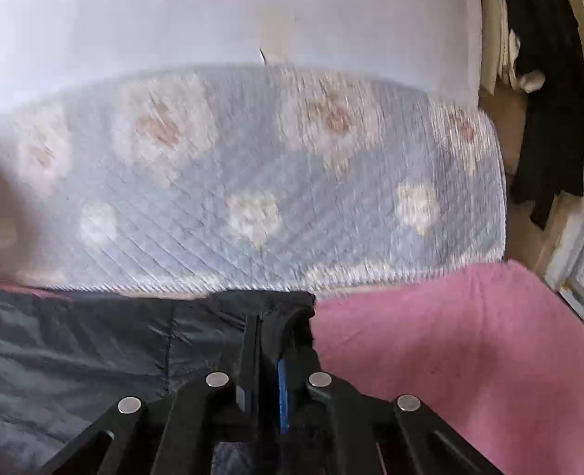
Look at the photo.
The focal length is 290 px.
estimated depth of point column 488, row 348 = 27.5 centimetres
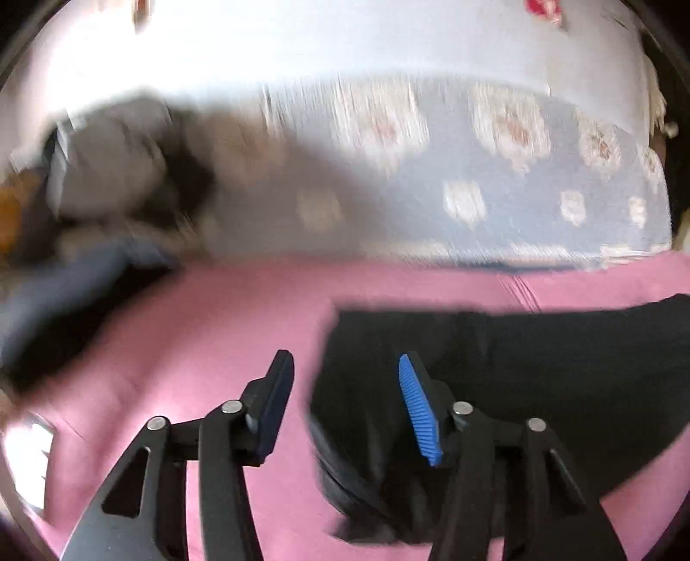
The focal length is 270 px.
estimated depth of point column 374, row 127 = 46.8 centimetres
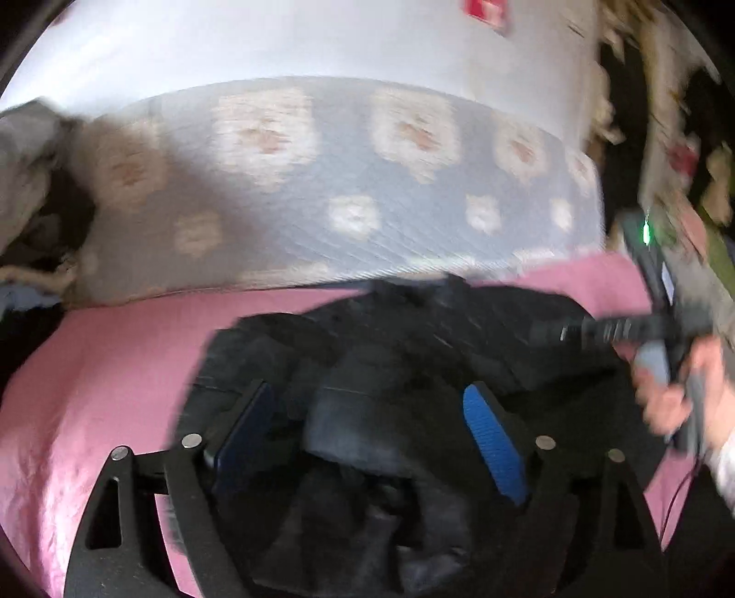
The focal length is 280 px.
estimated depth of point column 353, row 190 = 49.8 centimetres
